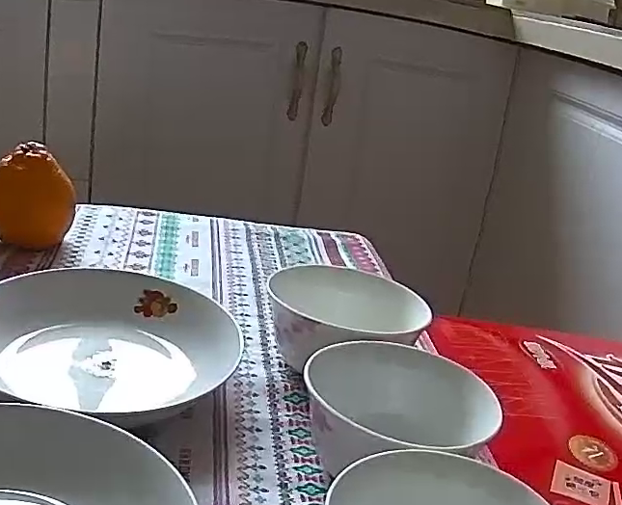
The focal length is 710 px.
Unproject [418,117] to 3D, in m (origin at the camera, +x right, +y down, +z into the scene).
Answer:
(0.201, -0.253, 1.311)

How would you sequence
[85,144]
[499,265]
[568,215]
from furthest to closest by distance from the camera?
[499,265], [85,144], [568,215]

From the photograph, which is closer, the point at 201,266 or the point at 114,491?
the point at 114,491

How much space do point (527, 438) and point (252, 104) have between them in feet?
2.972

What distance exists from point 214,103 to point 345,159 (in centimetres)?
25.9

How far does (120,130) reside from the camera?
1.219m

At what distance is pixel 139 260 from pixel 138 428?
25.6 centimetres

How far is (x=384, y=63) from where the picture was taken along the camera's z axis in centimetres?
126.4

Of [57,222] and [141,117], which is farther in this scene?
[141,117]

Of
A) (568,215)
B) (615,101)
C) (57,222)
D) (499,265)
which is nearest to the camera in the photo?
(57,222)

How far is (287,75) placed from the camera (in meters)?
1.242

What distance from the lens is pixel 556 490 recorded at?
422 millimetres

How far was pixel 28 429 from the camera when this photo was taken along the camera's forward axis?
12.69 inches

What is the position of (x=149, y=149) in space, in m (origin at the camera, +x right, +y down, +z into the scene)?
(-0.279, -0.186, 1.244)

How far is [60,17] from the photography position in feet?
3.683

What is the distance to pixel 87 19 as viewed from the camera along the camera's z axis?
3.718ft

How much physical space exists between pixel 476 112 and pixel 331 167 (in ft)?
0.985

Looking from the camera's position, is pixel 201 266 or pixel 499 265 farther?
pixel 499 265

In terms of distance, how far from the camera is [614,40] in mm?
924

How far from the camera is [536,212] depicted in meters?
1.215

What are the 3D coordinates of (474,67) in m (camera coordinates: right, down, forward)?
(0.310, -0.349, 1.293)

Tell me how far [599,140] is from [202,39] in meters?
0.663

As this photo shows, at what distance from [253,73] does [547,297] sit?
0.621 m
